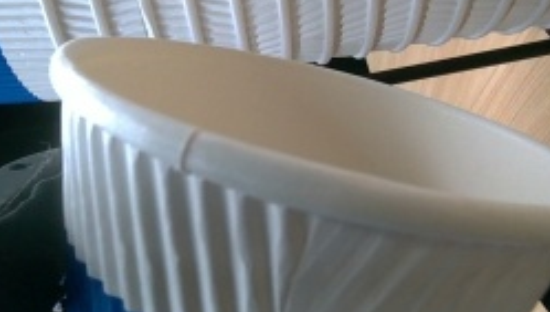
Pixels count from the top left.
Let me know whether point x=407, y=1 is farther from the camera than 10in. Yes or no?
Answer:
No.
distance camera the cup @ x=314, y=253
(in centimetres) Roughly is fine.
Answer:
Roughly 5cm from the viewpoint.
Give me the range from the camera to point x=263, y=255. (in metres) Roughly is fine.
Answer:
Maybe 0.05m.
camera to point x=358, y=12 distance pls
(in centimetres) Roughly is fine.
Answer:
Depth: 16cm.
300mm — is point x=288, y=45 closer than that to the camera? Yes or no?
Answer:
Yes.
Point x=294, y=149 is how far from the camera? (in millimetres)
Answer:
Roughly 130mm from the viewpoint.
